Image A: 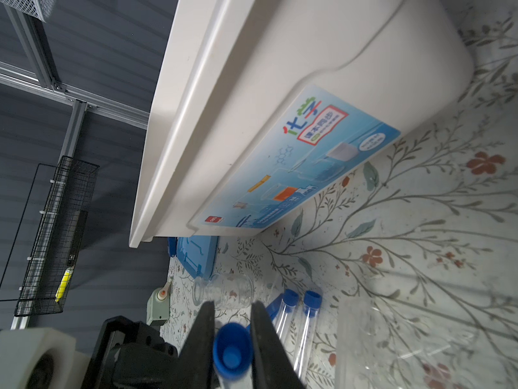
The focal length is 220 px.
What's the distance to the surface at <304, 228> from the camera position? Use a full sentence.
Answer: The surface at <304, 228> lies at roughly 0.259 m from the camera.
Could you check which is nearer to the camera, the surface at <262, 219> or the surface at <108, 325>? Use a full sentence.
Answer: Of the surface at <262, 219> and the surface at <108, 325>, the shallower in depth is the surface at <108, 325>.
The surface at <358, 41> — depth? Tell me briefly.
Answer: The scene depth at the surface at <358, 41> is 0.103 m.
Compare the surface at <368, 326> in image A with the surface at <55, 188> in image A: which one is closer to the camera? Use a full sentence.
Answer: Of the surface at <368, 326> in image A and the surface at <55, 188> in image A, the lower depth value goes to the surface at <368, 326> in image A.
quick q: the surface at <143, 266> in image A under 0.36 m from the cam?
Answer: No
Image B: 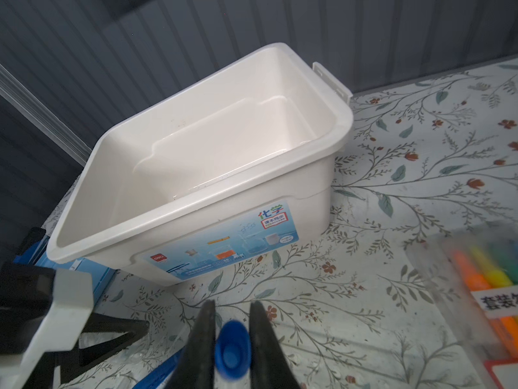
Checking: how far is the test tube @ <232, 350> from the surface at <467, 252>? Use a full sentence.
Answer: As the crow flies, the test tube @ <232, 350> to the surface at <467, 252> is 0.285 m.
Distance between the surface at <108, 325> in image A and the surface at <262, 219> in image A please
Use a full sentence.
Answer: A string stretched from the surface at <108, 325> in image A to the surface at <262, 219> in image A would measure 0.175 m.
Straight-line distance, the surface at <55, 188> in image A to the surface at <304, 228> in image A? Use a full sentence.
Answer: Measured point to point, the surface at <55, 188> in image A and the surface at <304, 228> in image A are 0.752 m apart.
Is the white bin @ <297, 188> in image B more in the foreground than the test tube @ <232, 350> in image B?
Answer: No
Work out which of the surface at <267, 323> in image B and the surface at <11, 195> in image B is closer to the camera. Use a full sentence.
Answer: Between the surface at <11, 195> in image B and the surface at <267, 323> in image B, the nearer to the camera turns out to be the surface at <267, 323> in image B.
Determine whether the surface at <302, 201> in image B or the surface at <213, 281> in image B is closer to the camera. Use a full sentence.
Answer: Checking the surface at <302, 201> in image B against the surface at <213, 281> in image B, the one with less depth is the surface at <302, 201> in image B.
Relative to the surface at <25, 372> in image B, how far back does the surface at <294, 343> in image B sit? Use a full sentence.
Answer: The depth gap between the surface at <25, 372> in image B and the farther surface at <294, 343> in image B is 0.154 m.
